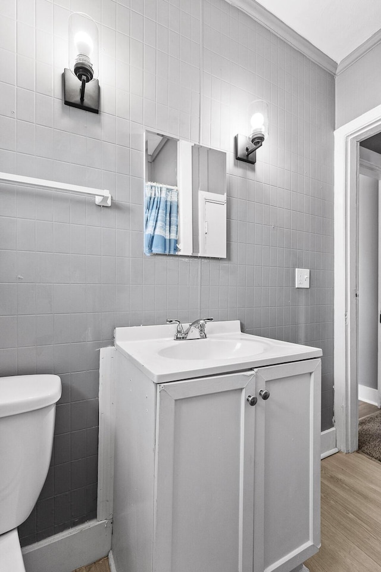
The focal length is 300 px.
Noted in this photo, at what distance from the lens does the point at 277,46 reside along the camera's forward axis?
1.66 meters

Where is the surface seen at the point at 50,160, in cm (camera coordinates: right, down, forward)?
(-49, -44, 106)

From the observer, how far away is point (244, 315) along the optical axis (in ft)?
4.94

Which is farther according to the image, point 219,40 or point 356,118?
point 356,118

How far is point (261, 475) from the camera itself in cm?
91

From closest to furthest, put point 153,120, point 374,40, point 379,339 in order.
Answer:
point 153,120 < point 374,40 < point 379,339

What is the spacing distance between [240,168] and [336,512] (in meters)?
1.68

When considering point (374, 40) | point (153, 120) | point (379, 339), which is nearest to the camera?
point (153, 120)

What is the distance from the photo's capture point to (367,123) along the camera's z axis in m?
1.73

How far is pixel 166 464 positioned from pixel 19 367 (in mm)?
608

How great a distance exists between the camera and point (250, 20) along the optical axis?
5.10ft

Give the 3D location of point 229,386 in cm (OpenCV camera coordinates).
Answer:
(11, 28, 84)

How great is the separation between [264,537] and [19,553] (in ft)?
2.27

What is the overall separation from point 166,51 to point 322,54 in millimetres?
1139

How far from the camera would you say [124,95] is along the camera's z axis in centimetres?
119

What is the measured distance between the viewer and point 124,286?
119 centimetres

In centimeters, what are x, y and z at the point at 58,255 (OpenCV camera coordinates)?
(-48, -11, 107)

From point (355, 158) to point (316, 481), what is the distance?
71.9 inches

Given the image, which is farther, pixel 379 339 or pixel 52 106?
pixel 379 339

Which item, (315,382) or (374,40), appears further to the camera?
(374,40)

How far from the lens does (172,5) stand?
51.5 inches

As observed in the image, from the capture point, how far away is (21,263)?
1014 mm

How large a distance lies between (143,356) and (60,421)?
45 cm
